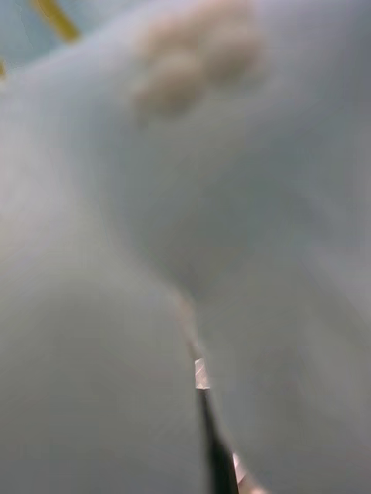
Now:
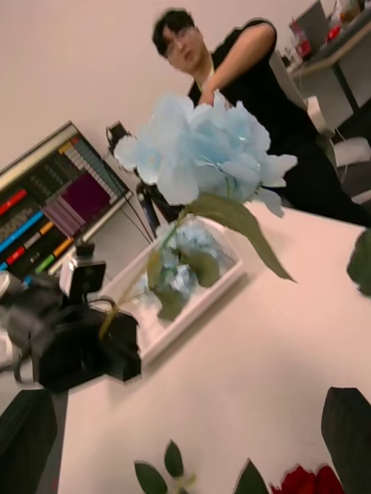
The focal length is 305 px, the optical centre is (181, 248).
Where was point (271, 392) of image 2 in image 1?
out of view
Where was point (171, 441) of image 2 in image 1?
out of view
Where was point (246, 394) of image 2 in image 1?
out of view
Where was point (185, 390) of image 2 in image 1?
out of view
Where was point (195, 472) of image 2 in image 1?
out of view
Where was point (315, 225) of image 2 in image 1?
out of view
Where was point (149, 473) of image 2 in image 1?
out of view
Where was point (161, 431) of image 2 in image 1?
out of view
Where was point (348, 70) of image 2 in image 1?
out of view
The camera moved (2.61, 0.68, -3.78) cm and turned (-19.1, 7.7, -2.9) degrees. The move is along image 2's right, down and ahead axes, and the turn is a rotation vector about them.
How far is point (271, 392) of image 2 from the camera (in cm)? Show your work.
In image 1: out of view, so can't triangulate
Depth ≈ 41.0 cm
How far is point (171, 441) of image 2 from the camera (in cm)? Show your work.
In image 1: out of view, so can't triangulate
Depth ≈ 41.9 cm
